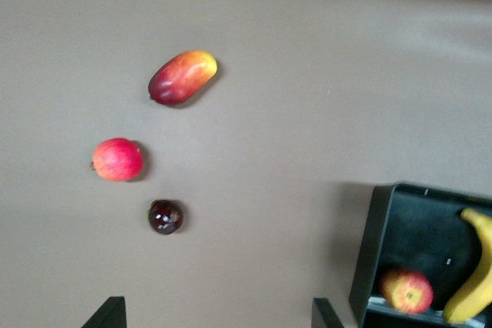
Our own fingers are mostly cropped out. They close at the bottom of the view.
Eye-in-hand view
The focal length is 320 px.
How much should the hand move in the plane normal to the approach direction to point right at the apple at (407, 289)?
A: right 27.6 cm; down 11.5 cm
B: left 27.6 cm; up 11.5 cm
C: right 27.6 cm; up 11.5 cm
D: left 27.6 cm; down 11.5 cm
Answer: A
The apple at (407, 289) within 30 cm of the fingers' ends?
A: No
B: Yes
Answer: A
